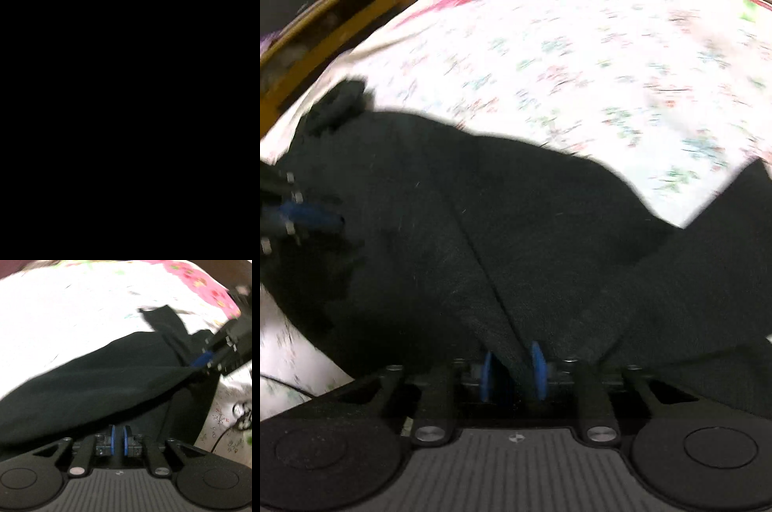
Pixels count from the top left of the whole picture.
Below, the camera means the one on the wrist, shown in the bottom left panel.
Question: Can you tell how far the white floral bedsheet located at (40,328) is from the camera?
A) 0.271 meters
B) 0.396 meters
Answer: A

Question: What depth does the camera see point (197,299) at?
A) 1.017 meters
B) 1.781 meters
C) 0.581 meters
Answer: C

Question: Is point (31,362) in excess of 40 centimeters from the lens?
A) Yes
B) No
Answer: B

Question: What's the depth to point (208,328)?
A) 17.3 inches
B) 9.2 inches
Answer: A

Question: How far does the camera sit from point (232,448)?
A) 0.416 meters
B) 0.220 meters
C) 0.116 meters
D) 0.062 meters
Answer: B

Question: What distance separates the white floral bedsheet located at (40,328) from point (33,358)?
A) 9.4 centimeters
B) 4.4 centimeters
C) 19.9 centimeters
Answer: A

